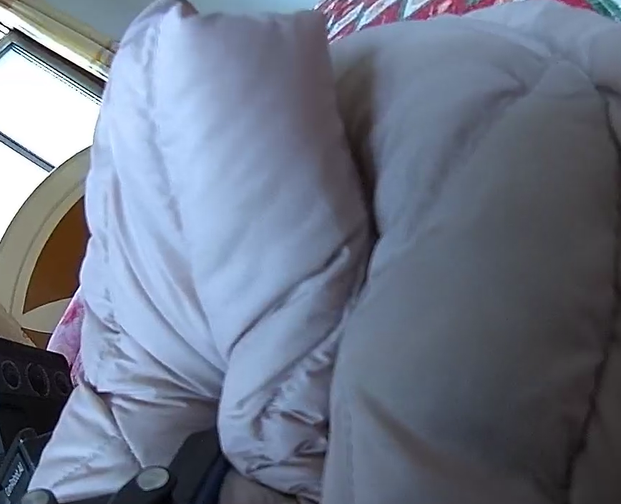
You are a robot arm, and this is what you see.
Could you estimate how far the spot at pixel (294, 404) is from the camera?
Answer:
Around 7.8 centimeters.
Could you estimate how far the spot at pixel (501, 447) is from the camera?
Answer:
Around 5.2 centimeters.
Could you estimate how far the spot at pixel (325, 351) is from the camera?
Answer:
Around 7.7 centimeters.
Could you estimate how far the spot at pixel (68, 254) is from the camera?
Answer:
Around 149.5 centimeters.
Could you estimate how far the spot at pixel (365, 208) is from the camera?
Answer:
Around 7.9 centimeters.
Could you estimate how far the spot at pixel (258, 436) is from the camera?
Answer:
Around 8.1 centimeters.
